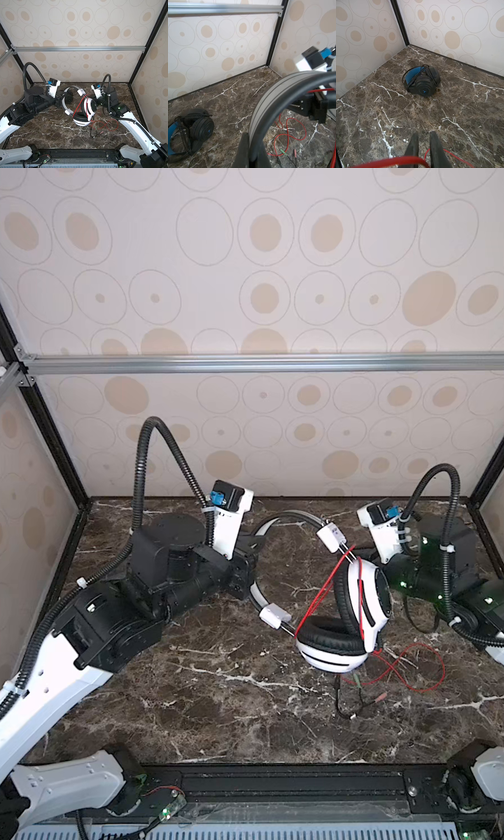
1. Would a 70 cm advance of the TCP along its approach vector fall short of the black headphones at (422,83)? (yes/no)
no
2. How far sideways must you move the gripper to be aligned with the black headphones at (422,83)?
left: 0.3 cm
